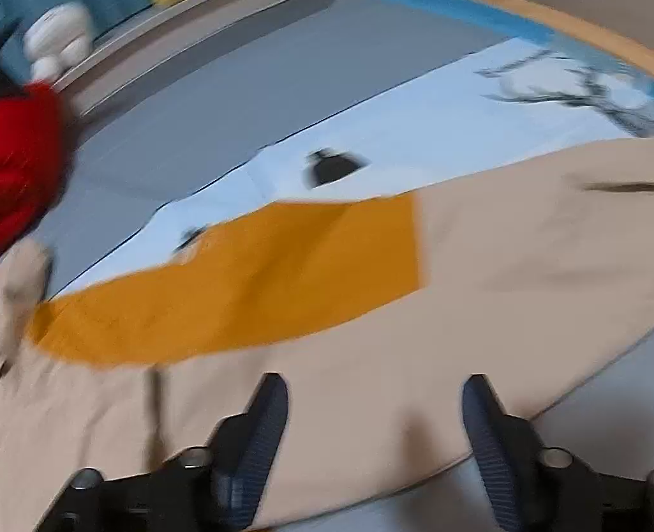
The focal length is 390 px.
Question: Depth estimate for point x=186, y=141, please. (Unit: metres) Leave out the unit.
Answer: 0.539

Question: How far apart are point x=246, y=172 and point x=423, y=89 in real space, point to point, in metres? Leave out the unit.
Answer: 0.231

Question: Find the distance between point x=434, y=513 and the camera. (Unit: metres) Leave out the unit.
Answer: 0.182

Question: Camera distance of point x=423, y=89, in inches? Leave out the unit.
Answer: 17.1

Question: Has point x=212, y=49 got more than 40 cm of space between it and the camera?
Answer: Yes.

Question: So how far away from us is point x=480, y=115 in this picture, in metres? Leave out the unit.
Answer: 0.372

